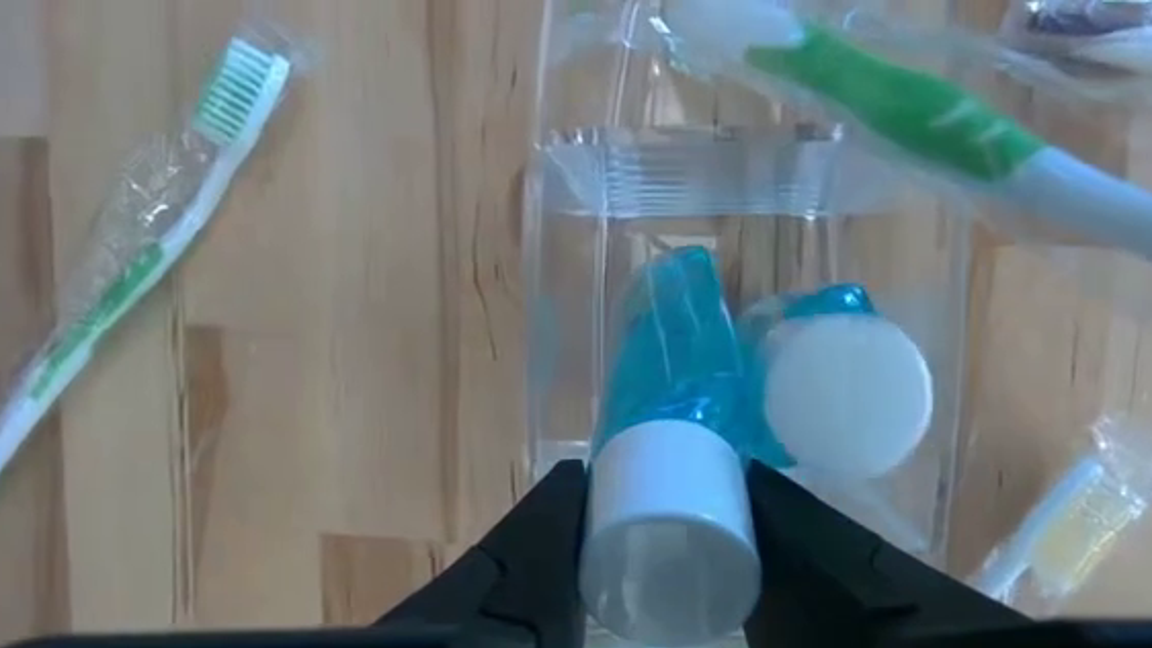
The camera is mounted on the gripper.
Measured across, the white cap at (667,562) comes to 2cm.
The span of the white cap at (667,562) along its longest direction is 3cm.
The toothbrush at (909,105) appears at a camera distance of 9cm.
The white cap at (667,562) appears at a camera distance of 8cm.
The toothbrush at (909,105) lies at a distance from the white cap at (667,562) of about 7cm.
